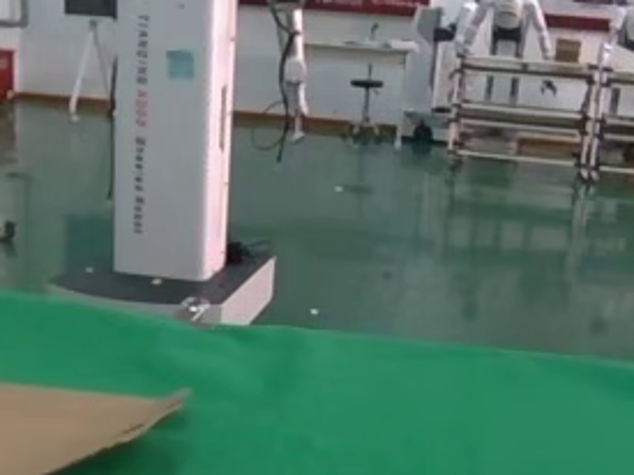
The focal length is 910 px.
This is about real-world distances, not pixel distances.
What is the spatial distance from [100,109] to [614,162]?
3877 millimetres

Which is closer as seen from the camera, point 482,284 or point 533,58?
point 482,284

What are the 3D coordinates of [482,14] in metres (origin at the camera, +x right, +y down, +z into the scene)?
(1.147, -1.525, 6.286)

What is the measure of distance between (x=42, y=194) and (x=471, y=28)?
3.145 metres

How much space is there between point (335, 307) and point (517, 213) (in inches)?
79.60

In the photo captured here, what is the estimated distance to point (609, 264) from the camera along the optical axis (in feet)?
14.048

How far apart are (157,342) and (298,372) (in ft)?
0.422

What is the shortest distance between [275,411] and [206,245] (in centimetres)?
206.0

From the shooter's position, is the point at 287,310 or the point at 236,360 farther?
the point at 287,310

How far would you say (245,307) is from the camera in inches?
109.01

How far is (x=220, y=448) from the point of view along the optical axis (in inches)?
23.24

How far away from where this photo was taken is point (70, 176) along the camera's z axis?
5.328m

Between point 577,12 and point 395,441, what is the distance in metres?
6.361

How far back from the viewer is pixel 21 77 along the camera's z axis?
7336 millimetres

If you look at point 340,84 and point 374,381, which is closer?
point 374,381

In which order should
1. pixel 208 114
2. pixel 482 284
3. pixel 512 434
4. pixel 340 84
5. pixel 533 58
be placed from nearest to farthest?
pixel 512 434
pixel 208 114
pixel 482 284
pixel 533 58
pixel 340 84

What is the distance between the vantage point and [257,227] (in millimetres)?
4506

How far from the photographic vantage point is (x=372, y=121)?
6853mm

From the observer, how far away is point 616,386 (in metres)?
0.721

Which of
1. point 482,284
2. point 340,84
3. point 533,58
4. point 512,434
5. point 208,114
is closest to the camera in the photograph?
point 512,434

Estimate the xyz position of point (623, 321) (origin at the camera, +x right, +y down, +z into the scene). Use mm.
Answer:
(1226, 337, 3548)

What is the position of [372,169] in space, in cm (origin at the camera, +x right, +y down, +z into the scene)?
(36.5, -43.6, 593.0)

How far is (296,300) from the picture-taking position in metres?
3.503
